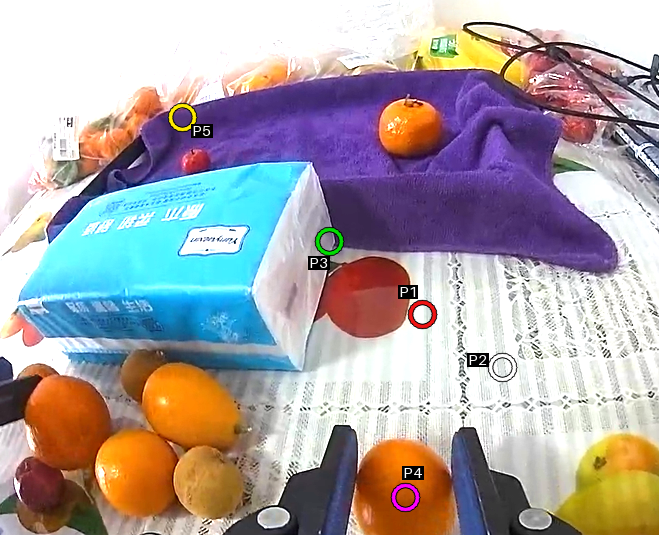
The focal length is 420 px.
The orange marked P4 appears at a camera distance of 4.0 inches.
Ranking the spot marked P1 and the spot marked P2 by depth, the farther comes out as the spot marked P1.
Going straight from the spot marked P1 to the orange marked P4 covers 3.8 inches.
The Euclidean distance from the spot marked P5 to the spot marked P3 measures 11.4 inches.
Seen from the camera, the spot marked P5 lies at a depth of 16.3 inches.
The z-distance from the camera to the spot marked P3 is 8.7 inches.
